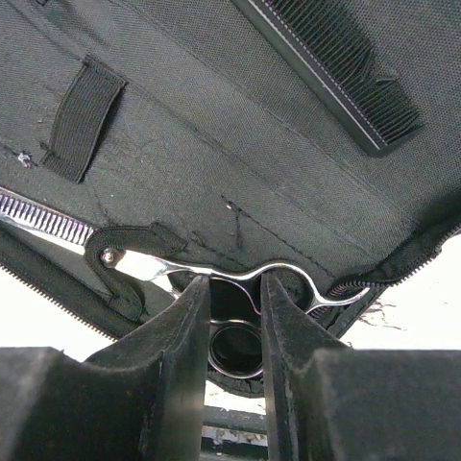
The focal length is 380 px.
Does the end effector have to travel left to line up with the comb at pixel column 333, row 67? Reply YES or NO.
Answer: NO.
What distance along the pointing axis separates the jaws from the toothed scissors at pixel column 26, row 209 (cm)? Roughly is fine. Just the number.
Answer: 2
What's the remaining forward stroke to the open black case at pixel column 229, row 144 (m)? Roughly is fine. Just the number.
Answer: 0.03
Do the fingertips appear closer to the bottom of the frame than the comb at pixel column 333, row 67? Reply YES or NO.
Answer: YES.
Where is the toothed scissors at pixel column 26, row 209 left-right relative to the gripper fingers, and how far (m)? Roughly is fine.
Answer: left: 0.08
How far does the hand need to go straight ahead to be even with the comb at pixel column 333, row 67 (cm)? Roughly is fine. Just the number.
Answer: 4
